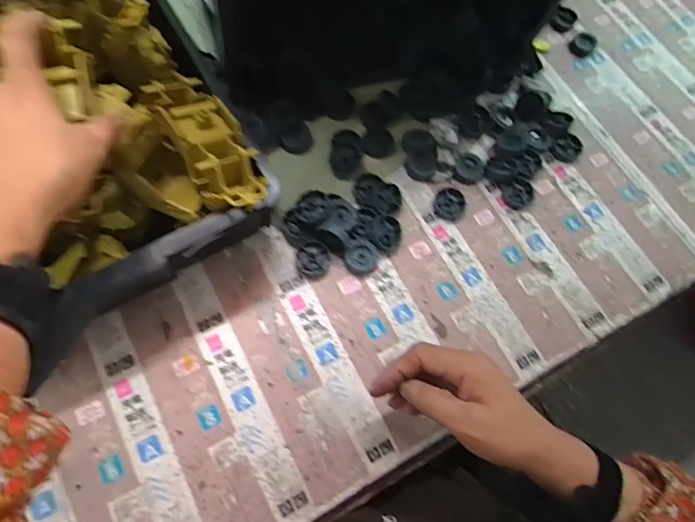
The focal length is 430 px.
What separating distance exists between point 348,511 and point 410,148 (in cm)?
40.8

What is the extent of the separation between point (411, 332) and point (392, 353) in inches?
1.30

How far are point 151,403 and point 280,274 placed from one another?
0.182m

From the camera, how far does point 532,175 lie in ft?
1.789

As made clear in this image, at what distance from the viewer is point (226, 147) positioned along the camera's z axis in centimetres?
38.6

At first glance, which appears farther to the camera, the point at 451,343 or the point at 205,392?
the point at 451,343

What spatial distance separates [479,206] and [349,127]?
0.608 feet

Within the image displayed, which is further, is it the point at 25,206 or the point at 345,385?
the point at 345,385

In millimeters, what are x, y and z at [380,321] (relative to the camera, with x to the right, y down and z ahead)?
(35, 66, 471)

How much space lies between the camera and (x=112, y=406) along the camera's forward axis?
15.53 inches

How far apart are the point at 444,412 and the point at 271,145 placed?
35.4cm

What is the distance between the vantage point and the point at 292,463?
40.8cm

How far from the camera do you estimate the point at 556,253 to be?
0.522 m

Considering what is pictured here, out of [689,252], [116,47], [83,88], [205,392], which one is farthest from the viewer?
[689,252]

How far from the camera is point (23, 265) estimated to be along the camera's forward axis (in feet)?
0.720

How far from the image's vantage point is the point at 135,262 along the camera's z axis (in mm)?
344

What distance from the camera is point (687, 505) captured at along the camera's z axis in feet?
1.090

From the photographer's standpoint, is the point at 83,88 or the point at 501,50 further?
the point at 501,50

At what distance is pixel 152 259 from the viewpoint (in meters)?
0.349

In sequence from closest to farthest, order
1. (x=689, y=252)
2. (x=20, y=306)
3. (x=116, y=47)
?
1. (x=20, y=306)
2. (x=116, y=47)
3. (x=689, y=252)

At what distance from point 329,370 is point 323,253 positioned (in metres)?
0.126

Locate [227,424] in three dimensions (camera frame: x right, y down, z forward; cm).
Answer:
(-11.7, 15.8, 40.8)

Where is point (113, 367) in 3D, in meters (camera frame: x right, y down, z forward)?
(-0.231, 0.105, 0.406)
